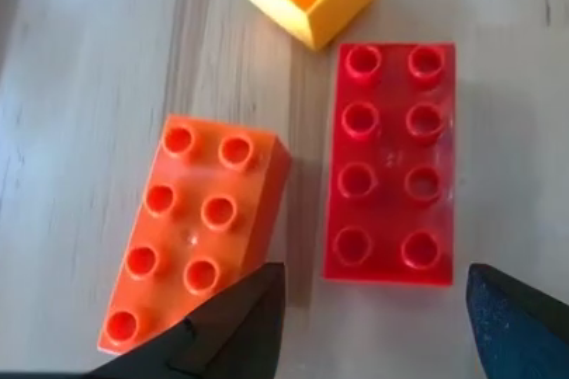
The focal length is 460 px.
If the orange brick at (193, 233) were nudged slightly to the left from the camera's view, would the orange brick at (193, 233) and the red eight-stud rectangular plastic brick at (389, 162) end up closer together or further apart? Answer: further apart
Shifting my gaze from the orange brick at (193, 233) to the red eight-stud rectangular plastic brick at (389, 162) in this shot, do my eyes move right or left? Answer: right
